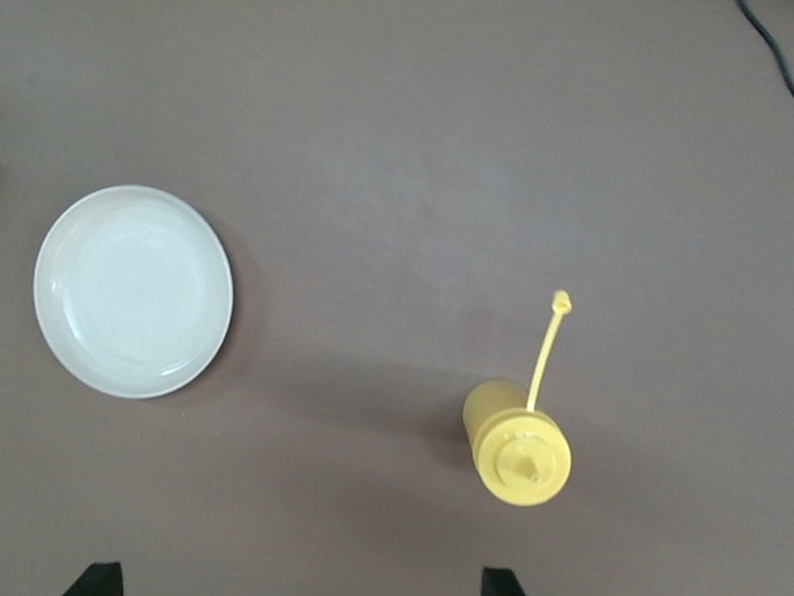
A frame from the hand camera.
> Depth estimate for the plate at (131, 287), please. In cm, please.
59.2 cm.
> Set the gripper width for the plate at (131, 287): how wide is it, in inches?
The plate at (131, 287): about 7.8 in.
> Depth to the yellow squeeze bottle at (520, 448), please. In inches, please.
The yellow squeeze bottle at (520, 448) sits about 15.7 in away.
